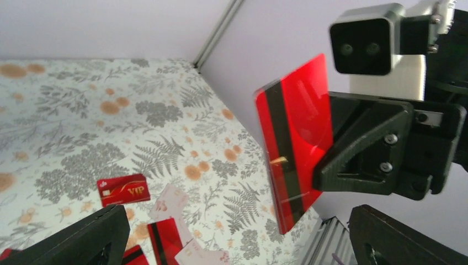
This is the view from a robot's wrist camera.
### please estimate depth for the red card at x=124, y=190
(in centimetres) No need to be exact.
44 centimetres

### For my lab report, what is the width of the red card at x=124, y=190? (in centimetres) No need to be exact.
5 centimetres

